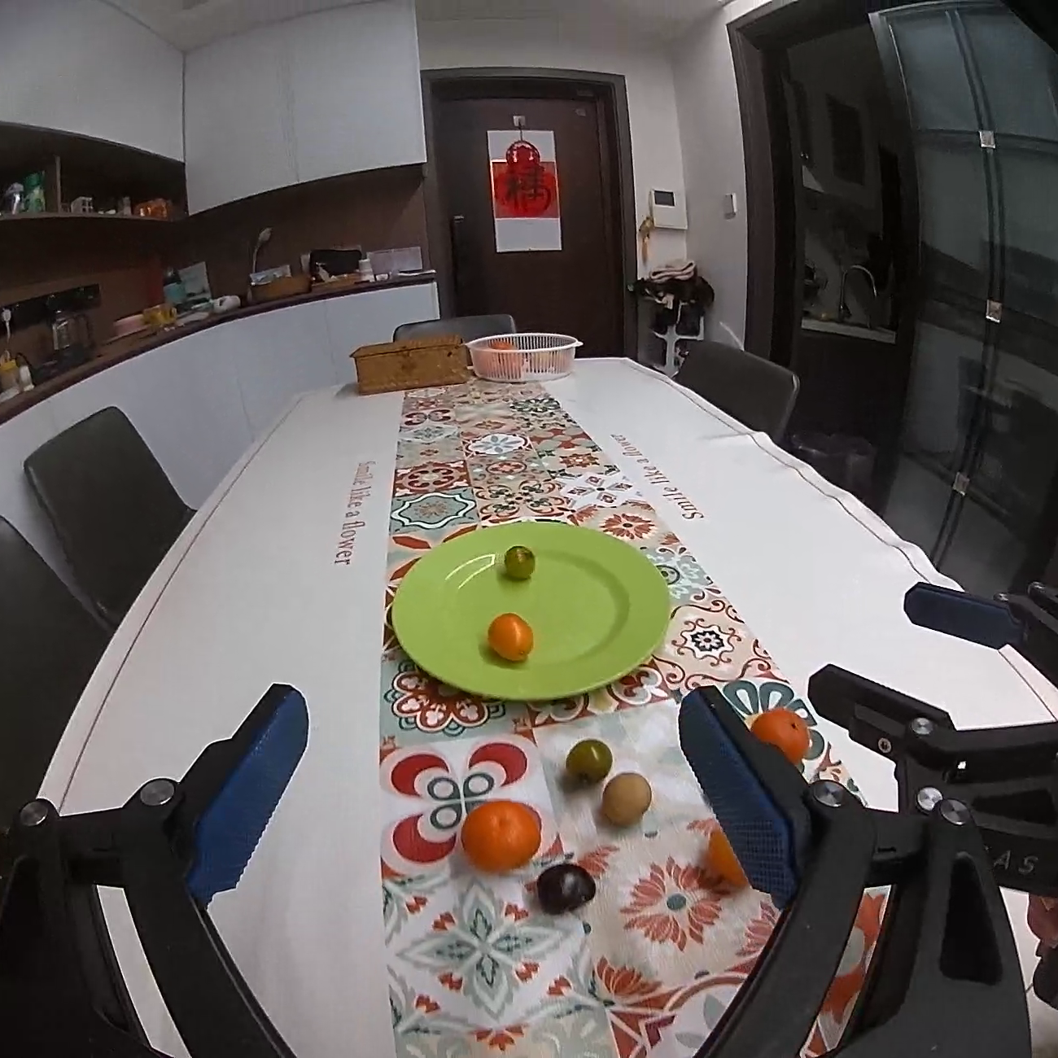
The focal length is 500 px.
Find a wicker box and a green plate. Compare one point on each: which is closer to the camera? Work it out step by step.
Wicker box: at (410, 367), depth ~ 105.3 cm
Green plate: at (581, 652), depth ~ 35.4 cm
Comparison: 35.4 < 105.3
Closer to the camera: green plate
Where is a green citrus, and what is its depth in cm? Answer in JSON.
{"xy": [520, 562], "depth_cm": 42.4}
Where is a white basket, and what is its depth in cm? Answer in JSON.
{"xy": [524, 356], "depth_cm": 101.2}
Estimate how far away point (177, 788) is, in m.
0.07
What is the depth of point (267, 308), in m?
1.72
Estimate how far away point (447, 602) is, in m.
0.41
